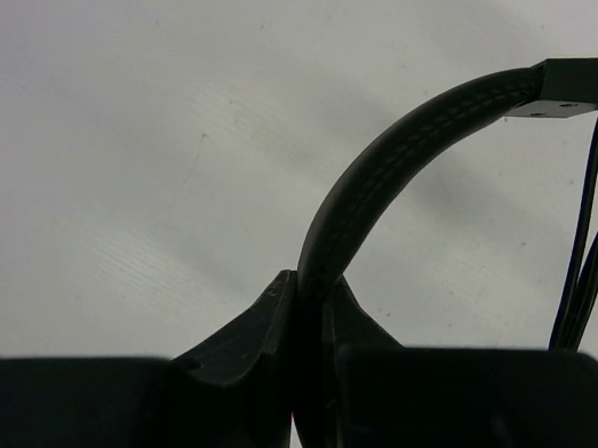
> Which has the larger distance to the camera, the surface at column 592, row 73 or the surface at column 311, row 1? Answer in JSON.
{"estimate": "surface at column 311, row 1"}
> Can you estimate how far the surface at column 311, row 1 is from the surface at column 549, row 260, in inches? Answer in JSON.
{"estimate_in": 11.2}
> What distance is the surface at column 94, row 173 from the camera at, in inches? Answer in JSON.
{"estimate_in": 13.9}
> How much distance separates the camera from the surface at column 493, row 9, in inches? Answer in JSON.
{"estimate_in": 13.6}
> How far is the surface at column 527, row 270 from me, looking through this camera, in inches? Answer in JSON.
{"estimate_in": 14.2}
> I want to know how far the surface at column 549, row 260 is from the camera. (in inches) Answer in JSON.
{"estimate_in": 14.2}
